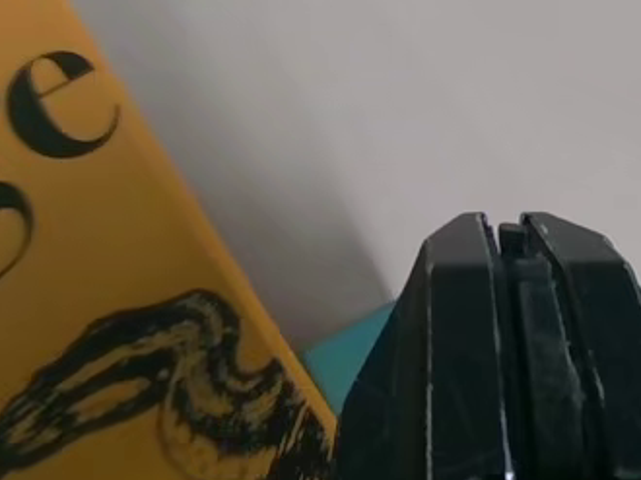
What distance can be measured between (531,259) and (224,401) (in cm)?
6.1

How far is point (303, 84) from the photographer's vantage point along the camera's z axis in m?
0.21

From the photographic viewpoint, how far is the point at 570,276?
0.07m

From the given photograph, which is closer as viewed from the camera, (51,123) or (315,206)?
(51,123)

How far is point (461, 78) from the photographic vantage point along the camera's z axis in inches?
8.38

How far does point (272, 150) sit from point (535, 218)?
5.05 inches

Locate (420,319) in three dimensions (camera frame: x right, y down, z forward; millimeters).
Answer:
(9, 7, 71)

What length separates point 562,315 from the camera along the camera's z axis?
0.07m

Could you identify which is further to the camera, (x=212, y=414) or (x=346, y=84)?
(x=346, y=84)

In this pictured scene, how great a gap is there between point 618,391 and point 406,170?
14.7cm

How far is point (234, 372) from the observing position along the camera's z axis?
0.12m

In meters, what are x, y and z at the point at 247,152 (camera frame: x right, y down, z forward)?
(-0.019, -0.024, 0.208)

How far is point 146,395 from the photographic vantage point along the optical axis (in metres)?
0.12

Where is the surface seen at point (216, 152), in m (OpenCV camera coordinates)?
(-0.027, -0.024, 0.209)

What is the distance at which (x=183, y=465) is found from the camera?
0.12 meters

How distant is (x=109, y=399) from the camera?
0.12m

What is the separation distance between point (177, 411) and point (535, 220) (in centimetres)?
6.5

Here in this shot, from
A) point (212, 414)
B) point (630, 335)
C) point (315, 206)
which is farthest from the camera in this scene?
point (315, 206)

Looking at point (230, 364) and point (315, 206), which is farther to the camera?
point (315, 206)

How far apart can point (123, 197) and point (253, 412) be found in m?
0.04

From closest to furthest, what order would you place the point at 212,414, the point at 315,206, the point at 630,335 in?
the point at 630,335
the point at 212,414
the point at 315,206

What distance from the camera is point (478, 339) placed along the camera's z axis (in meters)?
0.07
